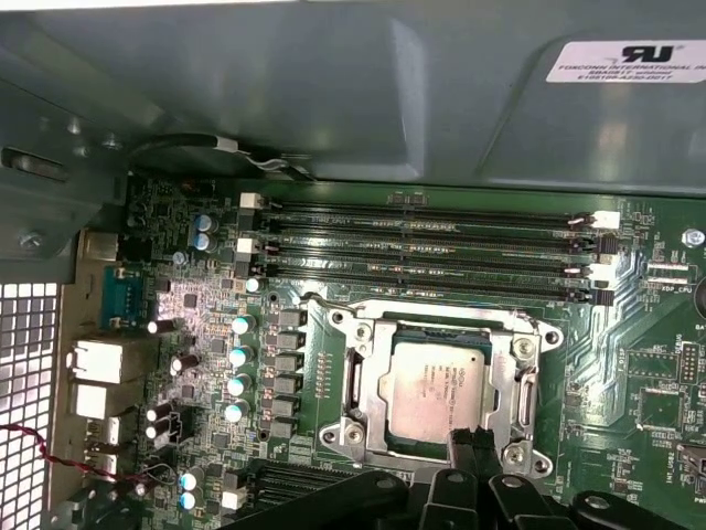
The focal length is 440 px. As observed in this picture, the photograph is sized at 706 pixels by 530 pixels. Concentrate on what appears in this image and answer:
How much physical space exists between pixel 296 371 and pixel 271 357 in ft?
0.043

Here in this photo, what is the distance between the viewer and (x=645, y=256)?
7.02 inches

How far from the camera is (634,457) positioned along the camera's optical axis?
178 mm

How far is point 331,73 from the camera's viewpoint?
10.0 cm

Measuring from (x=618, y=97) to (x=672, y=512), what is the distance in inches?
6.83

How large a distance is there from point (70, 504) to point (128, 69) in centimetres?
18.9

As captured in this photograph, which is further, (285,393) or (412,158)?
(285,393)

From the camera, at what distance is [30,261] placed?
0.548ft

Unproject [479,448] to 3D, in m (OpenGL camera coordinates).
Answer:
(0.038, -0.052, -0.128)

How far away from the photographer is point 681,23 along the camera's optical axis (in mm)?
69

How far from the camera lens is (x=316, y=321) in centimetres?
20.1

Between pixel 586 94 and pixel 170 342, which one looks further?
pixel 170 342

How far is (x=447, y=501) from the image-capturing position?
0.092 meters

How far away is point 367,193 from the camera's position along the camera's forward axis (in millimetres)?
197

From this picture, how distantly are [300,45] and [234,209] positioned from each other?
5.06 inches

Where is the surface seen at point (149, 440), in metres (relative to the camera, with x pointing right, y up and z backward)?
(-0.099, -0.082, -0.212)

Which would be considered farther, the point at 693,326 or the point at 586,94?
the point at 693,326
